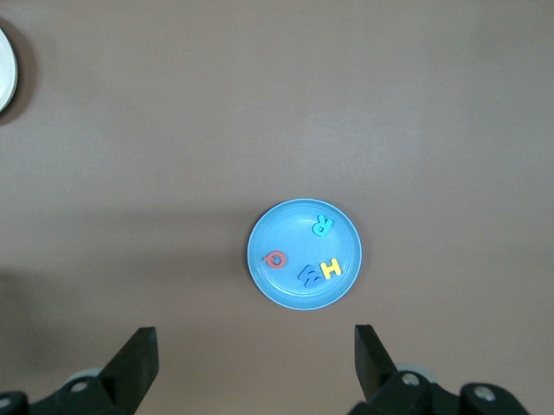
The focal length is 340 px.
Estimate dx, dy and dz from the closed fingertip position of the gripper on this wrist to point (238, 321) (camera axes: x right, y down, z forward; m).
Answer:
(-0.064, 0.148, 0.454)

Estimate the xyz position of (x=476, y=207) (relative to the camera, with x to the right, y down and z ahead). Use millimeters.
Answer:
(348, -3, 586)

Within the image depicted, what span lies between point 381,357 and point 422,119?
0.543m

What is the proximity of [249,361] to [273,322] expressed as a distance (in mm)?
89

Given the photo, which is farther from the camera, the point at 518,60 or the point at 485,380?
the point at 485,380

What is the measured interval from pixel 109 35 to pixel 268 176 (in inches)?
14.42

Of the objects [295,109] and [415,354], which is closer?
[295,109]

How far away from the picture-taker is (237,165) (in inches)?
23.19

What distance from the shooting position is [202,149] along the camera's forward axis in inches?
23.14

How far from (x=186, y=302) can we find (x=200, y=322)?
0.154ft

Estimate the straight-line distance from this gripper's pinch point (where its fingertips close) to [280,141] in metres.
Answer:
0.456

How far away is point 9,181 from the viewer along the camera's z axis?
23.65 inches

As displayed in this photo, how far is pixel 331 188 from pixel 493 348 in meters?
0.426

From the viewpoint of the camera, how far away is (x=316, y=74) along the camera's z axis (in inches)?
22.44

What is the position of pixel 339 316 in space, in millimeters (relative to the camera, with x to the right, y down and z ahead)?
(112, 198, 613)

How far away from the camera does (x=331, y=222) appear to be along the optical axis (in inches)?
23.05

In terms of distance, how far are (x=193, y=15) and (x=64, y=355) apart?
2.193 ft

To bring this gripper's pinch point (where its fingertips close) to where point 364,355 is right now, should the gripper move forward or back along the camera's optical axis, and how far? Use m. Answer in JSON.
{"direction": "back", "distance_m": 0.034}

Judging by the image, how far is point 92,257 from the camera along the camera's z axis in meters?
0.611

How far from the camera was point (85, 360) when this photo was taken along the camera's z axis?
63.3 centimetres

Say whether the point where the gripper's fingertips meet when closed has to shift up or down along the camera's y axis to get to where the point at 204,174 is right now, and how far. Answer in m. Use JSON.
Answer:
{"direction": "up", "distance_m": 0.121}

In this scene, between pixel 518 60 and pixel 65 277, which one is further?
pixel 65 277

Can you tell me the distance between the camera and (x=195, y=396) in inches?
25.04

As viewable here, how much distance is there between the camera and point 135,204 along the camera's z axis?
1.968 feet

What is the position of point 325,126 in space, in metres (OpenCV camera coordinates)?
(0.081, -0.142, 0.579)
